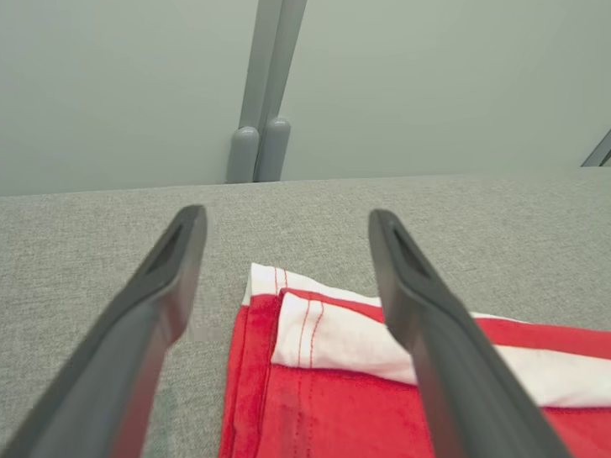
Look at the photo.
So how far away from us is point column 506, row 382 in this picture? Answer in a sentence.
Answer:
Seen from the camera, point column 506, row 382 lies at a depth of 0.066 m.
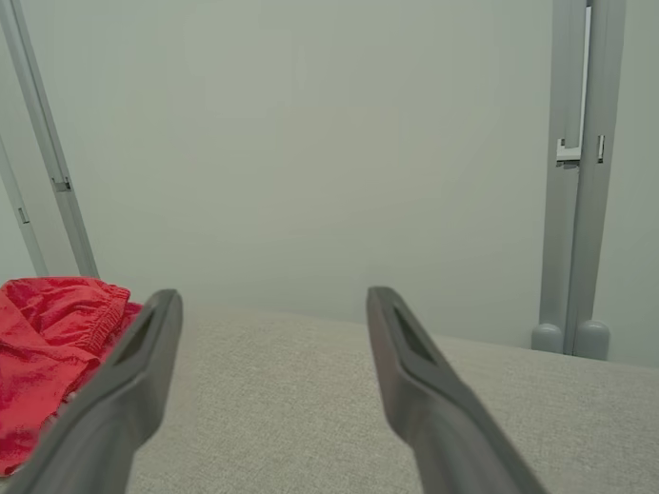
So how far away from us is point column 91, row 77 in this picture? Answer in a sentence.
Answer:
Seen from the camera, point column 91, row 77 lies at a depth of 0.847 m.
